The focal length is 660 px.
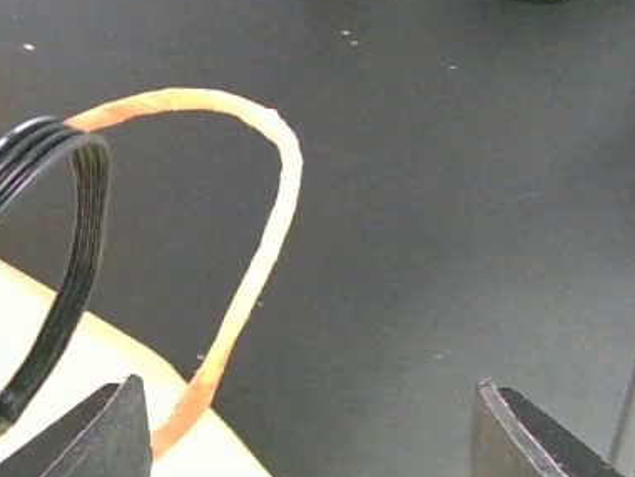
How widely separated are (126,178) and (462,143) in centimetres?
25.5

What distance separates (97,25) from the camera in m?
0.593

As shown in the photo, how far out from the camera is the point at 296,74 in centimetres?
51.3

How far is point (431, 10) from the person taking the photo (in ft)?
1.677

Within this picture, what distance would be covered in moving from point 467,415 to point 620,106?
232 mm

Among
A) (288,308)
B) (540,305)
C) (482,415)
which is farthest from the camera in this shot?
(288,308)

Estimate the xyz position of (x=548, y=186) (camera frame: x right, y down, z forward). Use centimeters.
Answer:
(15.0, -3.4, 42.4)

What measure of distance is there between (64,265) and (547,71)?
0.378 meters

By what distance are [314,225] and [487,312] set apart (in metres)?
0.127

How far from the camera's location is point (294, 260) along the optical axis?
0.442m

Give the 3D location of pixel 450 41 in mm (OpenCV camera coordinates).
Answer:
(102, -151, 493)

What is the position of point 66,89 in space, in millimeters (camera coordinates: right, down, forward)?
(-221, -131, 564)

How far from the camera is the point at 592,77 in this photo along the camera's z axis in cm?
45.2

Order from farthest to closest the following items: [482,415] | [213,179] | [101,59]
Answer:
[101,59] > [213,179] > [482,415]

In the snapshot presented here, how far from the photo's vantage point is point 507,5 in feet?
1.630

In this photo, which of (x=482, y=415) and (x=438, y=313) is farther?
(x=438, y=313)

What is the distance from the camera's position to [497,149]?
1.457 feet

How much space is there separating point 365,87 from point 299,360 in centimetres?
21.1

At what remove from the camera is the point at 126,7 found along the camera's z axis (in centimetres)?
59.7

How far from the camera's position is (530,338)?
38.6 centimetres

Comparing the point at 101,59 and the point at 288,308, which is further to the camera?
the point at 101,59

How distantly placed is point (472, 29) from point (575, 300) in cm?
22.4
